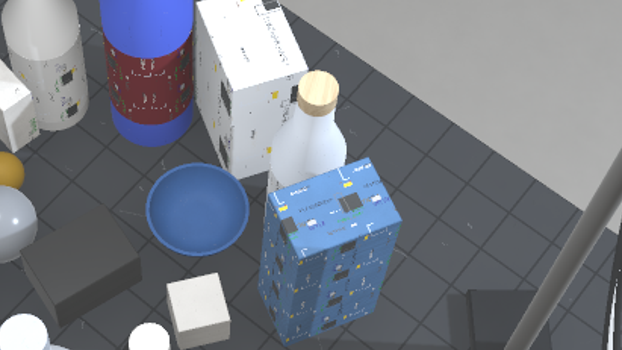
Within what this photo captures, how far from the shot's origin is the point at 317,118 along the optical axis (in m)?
0.991

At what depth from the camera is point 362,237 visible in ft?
3.221

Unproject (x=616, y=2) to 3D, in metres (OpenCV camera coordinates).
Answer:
(0.556, -0.315, 2.439)

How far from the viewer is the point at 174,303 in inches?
42.97

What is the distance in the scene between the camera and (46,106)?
1.169 meters

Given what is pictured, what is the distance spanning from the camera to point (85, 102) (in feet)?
3.956

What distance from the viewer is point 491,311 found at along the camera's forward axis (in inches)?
44.97

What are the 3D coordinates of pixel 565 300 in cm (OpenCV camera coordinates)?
(22.1, 10.9, 116.9)

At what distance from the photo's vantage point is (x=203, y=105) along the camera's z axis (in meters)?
1.201

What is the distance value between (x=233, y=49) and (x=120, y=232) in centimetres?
18.3

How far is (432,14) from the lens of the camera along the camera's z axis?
239.7cm

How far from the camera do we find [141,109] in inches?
45.24

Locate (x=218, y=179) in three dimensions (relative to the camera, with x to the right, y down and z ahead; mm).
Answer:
(-82, 4, 1177)
